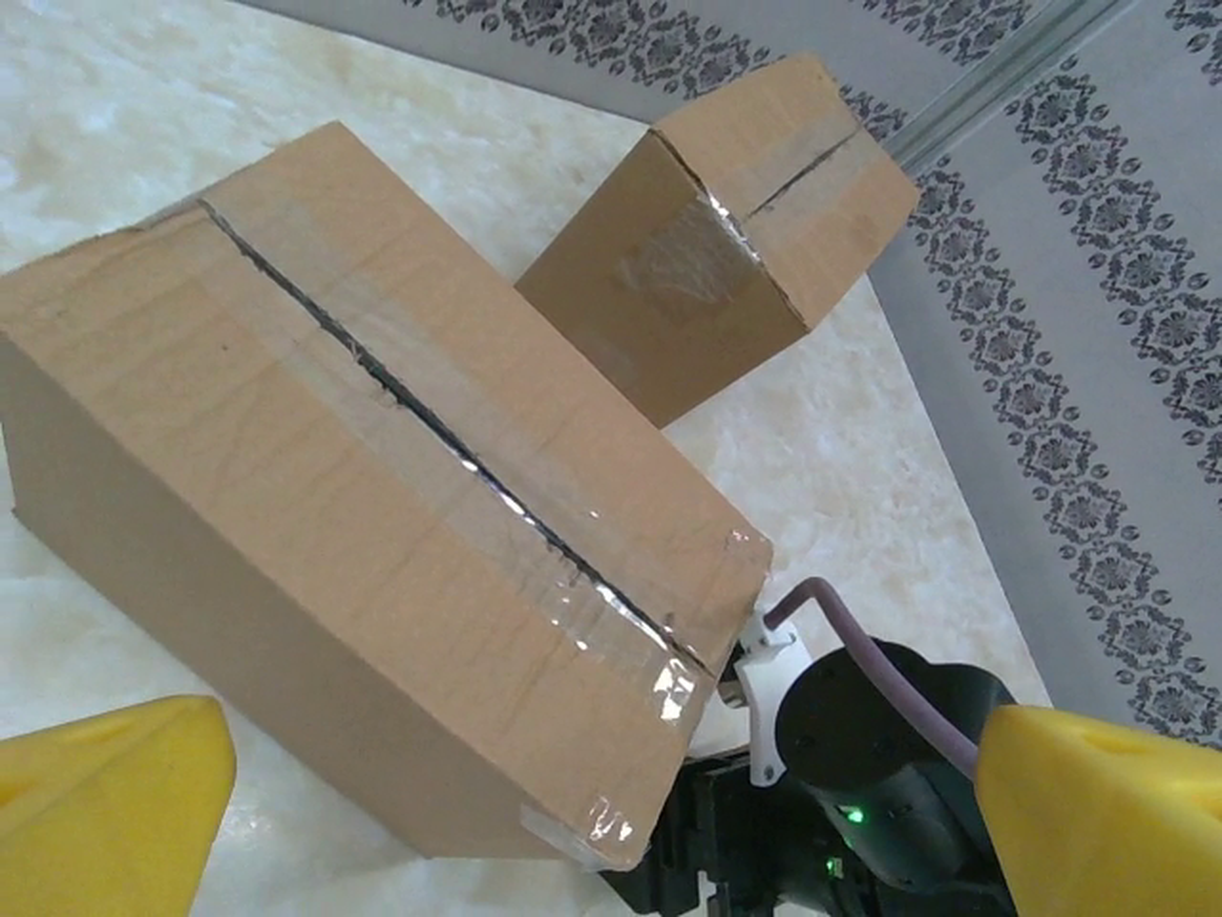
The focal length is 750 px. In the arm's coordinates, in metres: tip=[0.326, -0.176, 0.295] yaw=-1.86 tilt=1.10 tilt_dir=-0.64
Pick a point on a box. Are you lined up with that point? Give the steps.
Box: at (294, 428)
Where the gripper would land, going straight down: (324, 814)
Error right in the image ≈ -0.028 m
Error up in the image ≈ 0.098 m
Image right, in the arm's axes = (cos(yaw), sin(yaw)) = (cos(-1.86), sin(-1.86)) = (-0.285, -0.958)
Image up, in the arm's axes = (-sin(yaw), cos(yaw)) = (0.958, -0.285)
Move = error right × image right + error up × image up = -0.028 × (-0.285, -0.958) + 0.098 × (0.958, -0.285) = (0.102, -0.001) m
Goal = tip + move = (0.326, -0.176) + (0.102, -0.001) = (0.428, -0.177) m
Length of the move = √(0.102² + (-0.001)²) = 0.102 m
Lined up (within 0.02 m)? 0.102 ≥ 0.02, so no
